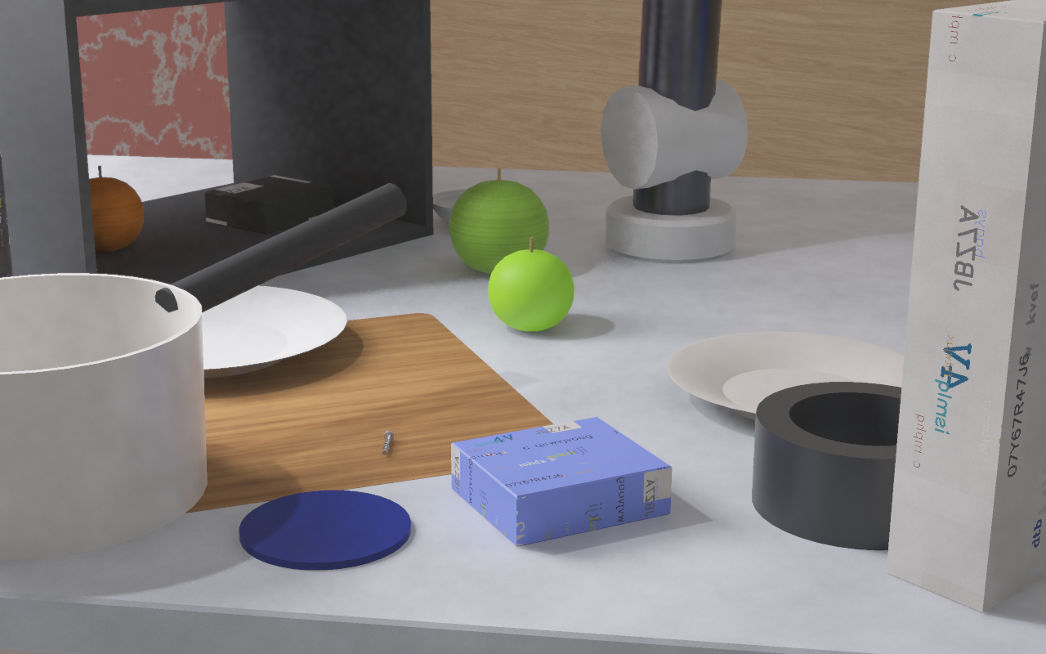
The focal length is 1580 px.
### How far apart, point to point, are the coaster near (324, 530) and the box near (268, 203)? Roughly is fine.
0.6 m

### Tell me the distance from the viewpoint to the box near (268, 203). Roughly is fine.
1.3 m

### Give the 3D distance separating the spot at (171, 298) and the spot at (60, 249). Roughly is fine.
0.3 m

